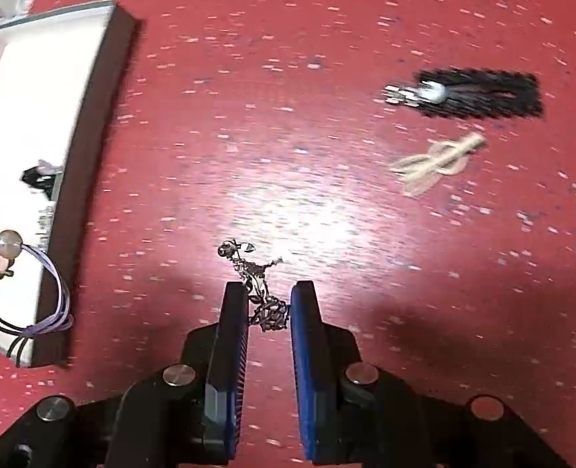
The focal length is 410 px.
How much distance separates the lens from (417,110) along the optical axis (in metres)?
0.228

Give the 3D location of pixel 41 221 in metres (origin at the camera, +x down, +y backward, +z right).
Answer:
(-0.006, -0.294, -0.200)

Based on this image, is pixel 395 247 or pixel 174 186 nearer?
pixel 395 247

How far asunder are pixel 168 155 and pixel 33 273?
0.157m

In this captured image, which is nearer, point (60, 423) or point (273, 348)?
point (60, 423)

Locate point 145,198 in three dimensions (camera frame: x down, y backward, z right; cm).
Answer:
(-2.3, -27.3, -9.8)

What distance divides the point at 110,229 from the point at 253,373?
14.3 centimetres

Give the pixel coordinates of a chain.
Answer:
(261,294)

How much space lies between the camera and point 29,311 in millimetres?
293

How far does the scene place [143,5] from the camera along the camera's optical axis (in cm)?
29.5

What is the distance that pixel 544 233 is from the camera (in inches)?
8.00

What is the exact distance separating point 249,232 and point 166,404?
17.7 centimetres

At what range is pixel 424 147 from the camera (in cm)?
22.5

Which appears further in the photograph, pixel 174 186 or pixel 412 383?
pixel 174 186

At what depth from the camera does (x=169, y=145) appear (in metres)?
0.271

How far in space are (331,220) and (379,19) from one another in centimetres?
13.5

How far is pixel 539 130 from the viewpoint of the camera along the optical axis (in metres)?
0.207

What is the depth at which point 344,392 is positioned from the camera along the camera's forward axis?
0.086 meters
